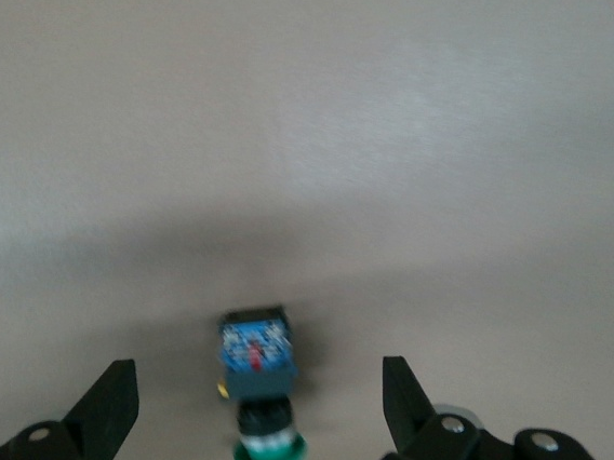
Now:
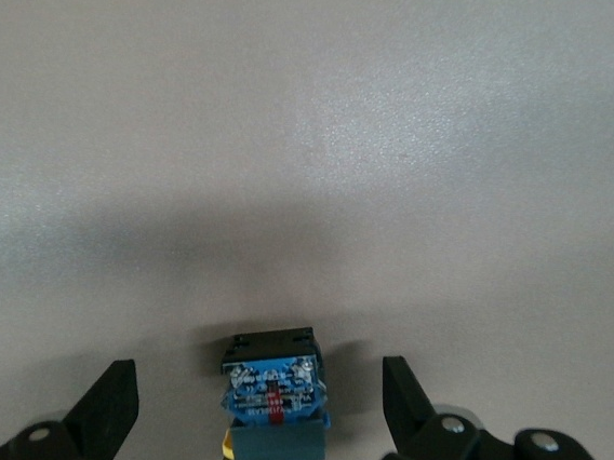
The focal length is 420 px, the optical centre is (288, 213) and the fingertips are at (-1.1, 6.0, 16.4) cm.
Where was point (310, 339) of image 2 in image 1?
[281, 312]
